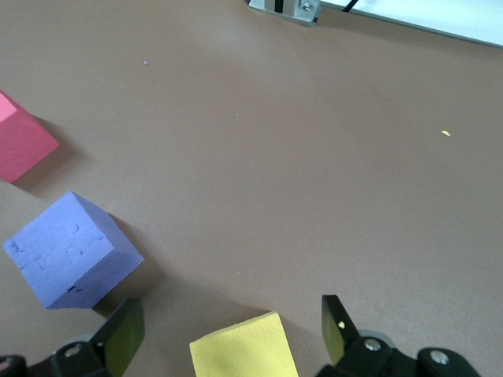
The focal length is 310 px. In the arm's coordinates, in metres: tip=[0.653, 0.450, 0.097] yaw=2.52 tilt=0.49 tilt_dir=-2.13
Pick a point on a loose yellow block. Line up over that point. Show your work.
Loose yellow block: at (244, 353)
Where the gripper would land: (244, 303)
Gap right in the image ≈ 0.004 m
Gap up in the image ≈ -0.031 m
Image right, in the arm's axes = (cos(yaw), sin(yaw)) = (cos(2.52), sin(2.52)) = (-0.813, 0.582)
Image up, in the arm's axes = (-sin(yaw), cos(yaw)) = (-0.582, -0.813)
Move = gap right × image right + gap up × image up = 0.004 × (-0.813, 0.582) + (-0.031) × (-0.582, -0.813) = (0.015, 0.028) m
New position = tip + move = (0.653, 0.450) + (0.015, 0.028) = (0.668, 0.478) m
Distance to move = √(0.015² + 0.028²) = 0.032 m
Already lined up (within 0.02 m)? 0.032 ≥ 0.02, so no
